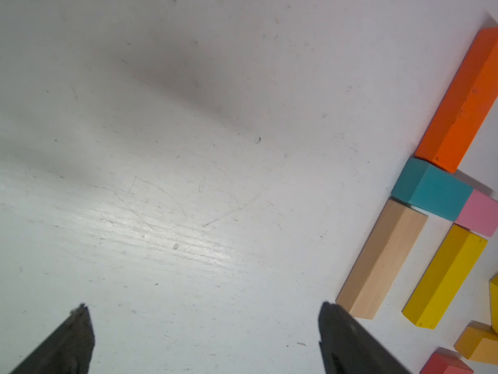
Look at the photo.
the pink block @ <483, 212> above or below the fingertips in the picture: Above.
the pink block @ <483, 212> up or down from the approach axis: Down.
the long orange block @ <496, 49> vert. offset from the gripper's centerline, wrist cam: Up 7.1 cm.
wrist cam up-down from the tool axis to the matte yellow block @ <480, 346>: Down 21.1 cm.
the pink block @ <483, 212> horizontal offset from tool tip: Right 22.4 cm.
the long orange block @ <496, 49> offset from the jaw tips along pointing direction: 12.5 cm.
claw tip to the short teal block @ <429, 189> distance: 18.7 cm.
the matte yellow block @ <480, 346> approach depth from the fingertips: 11.8 cm.
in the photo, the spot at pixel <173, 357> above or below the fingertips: Below.
